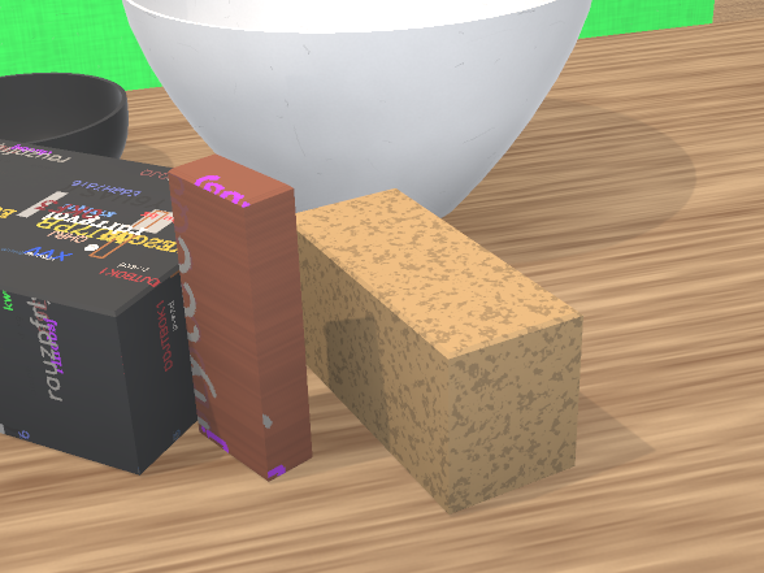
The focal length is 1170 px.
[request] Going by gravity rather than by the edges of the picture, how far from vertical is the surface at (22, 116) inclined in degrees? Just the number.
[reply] 20
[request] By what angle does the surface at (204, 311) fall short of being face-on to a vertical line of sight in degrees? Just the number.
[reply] 90
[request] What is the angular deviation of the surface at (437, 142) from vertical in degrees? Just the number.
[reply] 29
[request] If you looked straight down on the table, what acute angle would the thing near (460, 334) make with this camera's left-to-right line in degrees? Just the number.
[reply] 61
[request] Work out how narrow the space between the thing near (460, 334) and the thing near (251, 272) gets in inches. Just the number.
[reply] 0.6
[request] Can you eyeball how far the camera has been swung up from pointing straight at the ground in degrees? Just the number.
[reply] 62
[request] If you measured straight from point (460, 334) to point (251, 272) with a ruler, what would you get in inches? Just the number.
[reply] 1.6
